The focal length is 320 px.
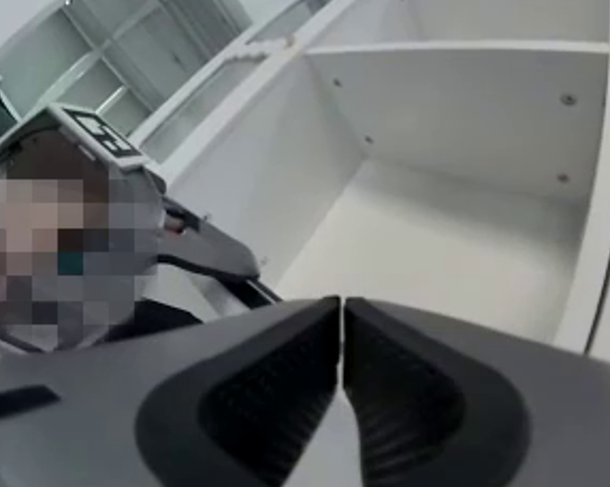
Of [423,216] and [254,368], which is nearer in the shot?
[254,368]

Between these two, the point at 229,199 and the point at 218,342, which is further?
the point at 229,199

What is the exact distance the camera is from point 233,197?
1.431ft

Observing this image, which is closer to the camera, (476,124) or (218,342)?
(218,342)

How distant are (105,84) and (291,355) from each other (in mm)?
4947

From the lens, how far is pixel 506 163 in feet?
1.166

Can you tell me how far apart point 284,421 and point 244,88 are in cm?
41.9

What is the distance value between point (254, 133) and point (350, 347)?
1.189 ft

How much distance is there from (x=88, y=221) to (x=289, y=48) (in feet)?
1.286

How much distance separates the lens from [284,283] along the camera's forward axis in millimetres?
553

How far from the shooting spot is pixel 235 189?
0.433m

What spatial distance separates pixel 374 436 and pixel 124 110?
5.047m

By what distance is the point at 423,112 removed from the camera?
0.369 metres

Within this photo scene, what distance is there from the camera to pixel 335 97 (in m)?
0.467

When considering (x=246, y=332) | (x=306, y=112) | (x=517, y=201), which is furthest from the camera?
(x=306, y=112)

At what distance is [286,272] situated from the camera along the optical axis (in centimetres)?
55.9

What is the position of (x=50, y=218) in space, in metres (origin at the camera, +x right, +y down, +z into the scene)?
(-0.132, -0.004, 0.150)

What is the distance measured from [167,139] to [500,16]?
24.90 inches

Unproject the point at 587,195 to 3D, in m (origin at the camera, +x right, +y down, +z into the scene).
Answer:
(0.341, -0.035, 0.307)

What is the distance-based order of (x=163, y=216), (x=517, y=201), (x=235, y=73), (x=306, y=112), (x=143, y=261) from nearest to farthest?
(x=143, y=261)
(x=163, y=216)
(x=517, y=201)
(x=306, y=112)
(x=235, y=73)

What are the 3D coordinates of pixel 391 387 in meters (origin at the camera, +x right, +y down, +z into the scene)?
(0.024, 0.042, 0.093)

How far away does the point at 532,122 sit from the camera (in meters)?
0.272

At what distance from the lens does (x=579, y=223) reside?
33.2 cm
